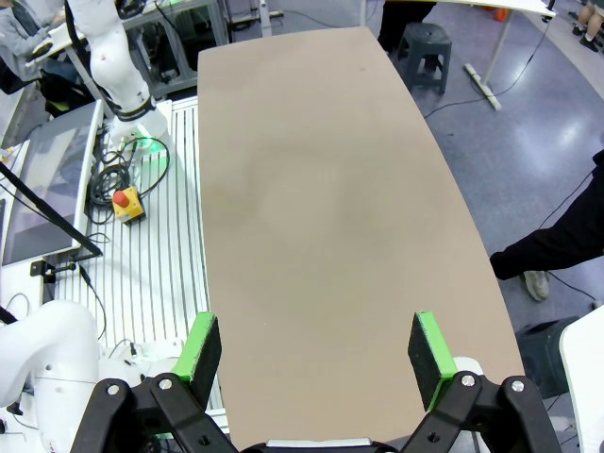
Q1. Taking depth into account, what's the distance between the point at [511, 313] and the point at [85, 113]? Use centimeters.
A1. Close to 210.0 centimeters.

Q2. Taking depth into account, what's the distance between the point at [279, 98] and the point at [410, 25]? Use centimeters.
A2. Close to 157.2 centimeters.

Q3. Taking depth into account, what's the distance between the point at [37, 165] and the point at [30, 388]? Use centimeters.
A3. Close to 77.6 centimeters.

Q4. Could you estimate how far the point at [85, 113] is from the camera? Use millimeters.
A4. 1040 millimeters, roughly.

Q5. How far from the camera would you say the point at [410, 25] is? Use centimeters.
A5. 185.4 centimeters or so.

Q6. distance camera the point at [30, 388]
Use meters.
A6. I'd estimate 0.642 meters.

